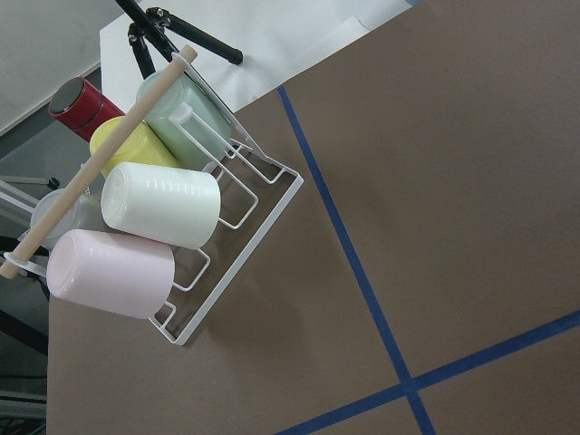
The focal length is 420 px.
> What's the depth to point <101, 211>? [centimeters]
About 37.7 centimeters.
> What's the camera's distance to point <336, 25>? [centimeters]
About 72.1 centimeters.
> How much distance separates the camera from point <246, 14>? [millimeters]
About 847 millimeters.
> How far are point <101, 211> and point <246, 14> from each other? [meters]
About 0.625 meters.
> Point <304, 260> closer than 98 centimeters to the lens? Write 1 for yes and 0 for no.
1
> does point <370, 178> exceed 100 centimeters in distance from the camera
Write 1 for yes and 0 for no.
0
